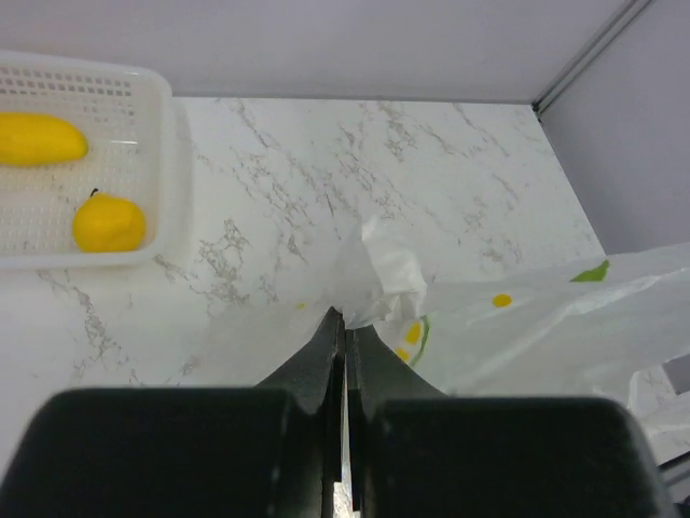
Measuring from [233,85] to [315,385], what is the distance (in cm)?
69.6

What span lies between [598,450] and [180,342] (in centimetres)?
53.0

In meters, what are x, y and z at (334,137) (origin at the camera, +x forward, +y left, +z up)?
(0.707, 0.027, 0.206)

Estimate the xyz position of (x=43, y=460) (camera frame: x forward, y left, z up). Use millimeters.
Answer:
(31, 23, -15)

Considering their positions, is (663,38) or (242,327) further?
(663,38)

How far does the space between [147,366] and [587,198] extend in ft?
2.855

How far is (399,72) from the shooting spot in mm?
754

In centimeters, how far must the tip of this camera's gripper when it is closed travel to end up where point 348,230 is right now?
49.6

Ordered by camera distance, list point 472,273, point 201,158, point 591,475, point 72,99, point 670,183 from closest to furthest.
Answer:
point 591,475
point 72,99
point 201,158
point 472,273
point 670,183

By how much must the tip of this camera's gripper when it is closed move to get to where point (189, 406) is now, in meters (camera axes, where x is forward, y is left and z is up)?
(-0.116, 0.011, 0.007)

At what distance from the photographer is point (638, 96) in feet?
2.498

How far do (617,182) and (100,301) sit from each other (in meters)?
0.900

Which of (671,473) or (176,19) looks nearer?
(176,19)

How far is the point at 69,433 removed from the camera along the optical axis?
1.26 inches

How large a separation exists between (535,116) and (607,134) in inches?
5.83

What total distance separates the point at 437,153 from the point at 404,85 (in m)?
0.146

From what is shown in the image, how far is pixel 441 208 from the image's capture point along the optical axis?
0.713 m

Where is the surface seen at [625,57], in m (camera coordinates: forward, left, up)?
(0.772, -0.507, 0.375)

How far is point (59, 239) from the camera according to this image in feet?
1.660

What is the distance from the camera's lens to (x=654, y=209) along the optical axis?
2.498ft

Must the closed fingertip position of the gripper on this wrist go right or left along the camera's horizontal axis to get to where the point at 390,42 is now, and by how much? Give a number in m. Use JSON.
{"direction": "right", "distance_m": 0.066}

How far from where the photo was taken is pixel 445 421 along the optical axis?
3.3 cm

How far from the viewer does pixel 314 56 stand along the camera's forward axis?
67.1cm

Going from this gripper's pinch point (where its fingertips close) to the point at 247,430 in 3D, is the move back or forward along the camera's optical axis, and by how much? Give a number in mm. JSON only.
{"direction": "back", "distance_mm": 117}

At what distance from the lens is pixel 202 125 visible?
638 mm

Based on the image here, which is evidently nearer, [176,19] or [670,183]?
[176,19]

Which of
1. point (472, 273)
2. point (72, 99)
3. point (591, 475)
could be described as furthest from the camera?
point (472, 273)
